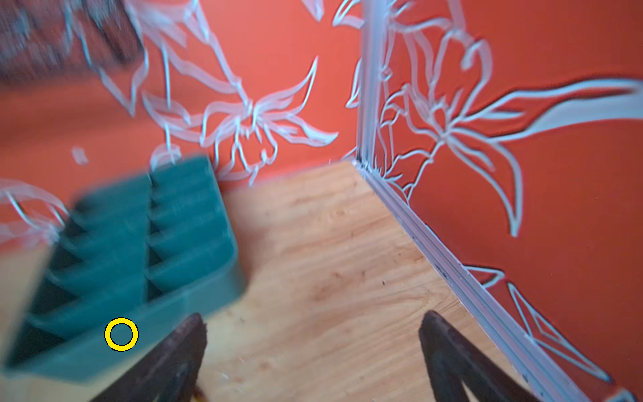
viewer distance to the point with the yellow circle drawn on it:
24.6 centimeters.
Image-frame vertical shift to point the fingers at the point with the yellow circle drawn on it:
Down.
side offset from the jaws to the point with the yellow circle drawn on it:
Left: 20.8 centimeters.
